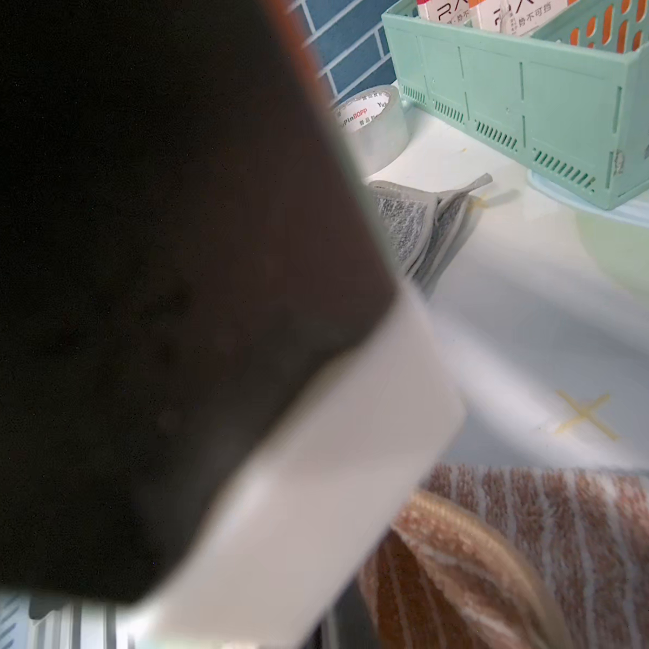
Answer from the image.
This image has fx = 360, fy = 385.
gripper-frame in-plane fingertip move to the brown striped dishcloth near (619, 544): 124 millimetres to the right, 47 millimetres down
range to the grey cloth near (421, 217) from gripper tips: 254 millimetres
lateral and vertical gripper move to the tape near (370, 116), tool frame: 63 millimetres to the right, 109 millimetres up
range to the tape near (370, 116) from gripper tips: 398 millimetres
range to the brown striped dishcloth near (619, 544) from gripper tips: 137 millimetres
